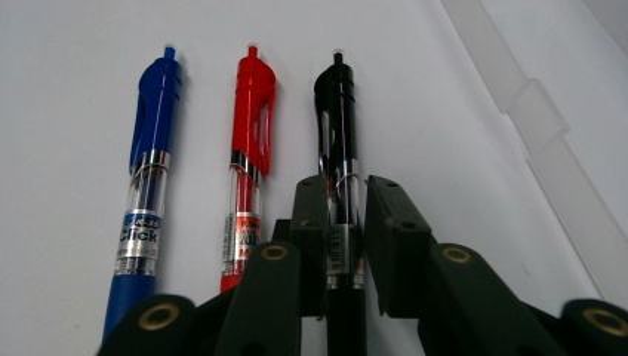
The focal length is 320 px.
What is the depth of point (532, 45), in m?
0.147
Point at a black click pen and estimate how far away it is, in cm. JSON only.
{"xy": [333, 100], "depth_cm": 10.7}
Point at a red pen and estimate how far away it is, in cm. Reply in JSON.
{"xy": [255, 76], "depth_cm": 12.8}
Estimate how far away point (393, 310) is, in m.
0.075
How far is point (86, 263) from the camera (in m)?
0.108
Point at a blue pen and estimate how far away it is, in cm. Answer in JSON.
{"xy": [160, 82], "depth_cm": 12.7}
